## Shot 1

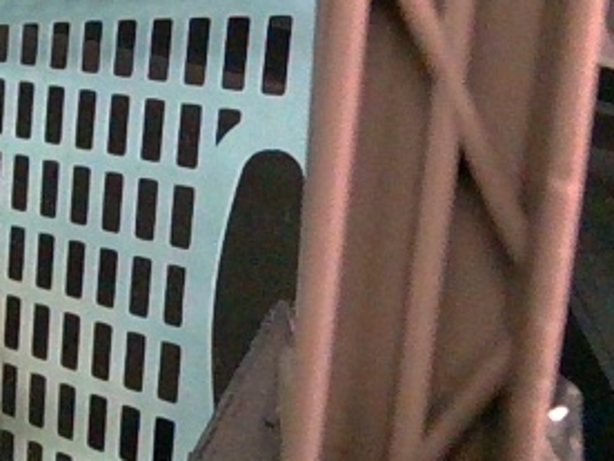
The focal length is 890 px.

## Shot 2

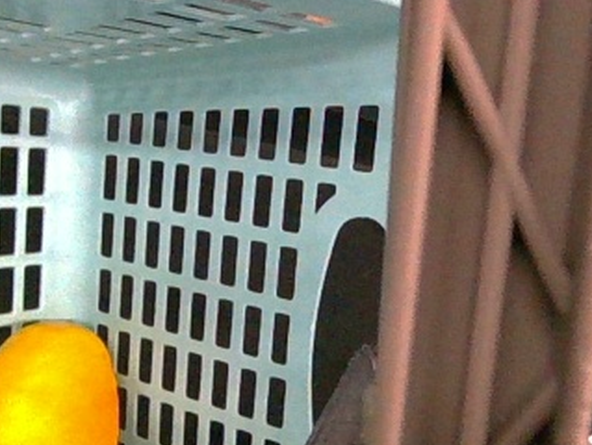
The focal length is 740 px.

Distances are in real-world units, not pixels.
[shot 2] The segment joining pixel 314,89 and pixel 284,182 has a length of 3.8 cm.
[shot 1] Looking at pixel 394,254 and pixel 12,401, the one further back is pixel 12,401.
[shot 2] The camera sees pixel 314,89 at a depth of 26.4 cm.
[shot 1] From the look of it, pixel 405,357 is 6.6 cm from the camera.
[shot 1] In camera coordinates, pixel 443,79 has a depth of 6.3 cm.
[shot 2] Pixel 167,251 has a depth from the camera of 32.4 cm.
